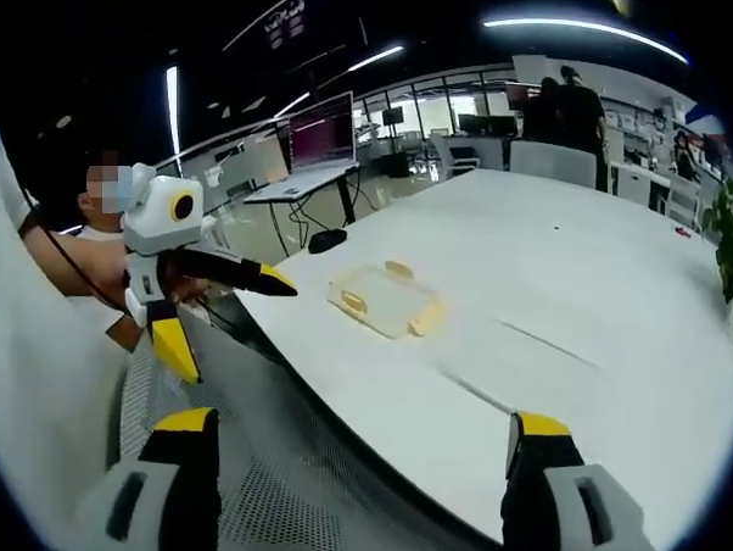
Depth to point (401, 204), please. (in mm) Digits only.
780

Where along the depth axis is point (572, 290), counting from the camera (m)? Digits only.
0.30

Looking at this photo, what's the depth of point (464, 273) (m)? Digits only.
0.41

